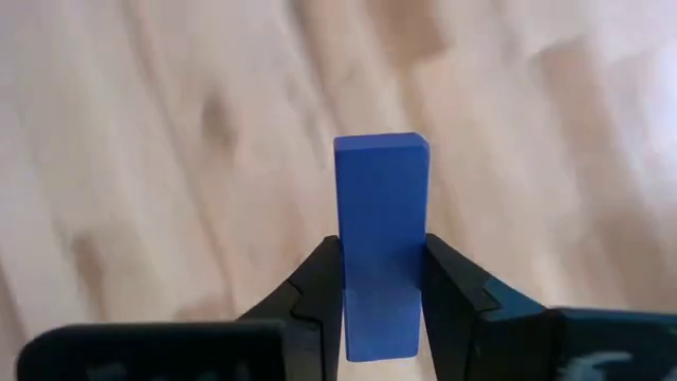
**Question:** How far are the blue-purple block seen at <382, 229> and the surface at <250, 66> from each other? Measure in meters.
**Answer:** 0.163 meters

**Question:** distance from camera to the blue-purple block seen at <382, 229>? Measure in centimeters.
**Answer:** 9.3 centimeters

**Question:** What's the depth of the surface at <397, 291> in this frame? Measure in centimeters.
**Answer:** 10.0 centimeters

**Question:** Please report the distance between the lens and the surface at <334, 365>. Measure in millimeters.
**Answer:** 82 millimeters

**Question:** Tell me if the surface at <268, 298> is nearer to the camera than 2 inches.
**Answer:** no

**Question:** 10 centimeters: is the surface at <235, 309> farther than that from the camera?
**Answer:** yes

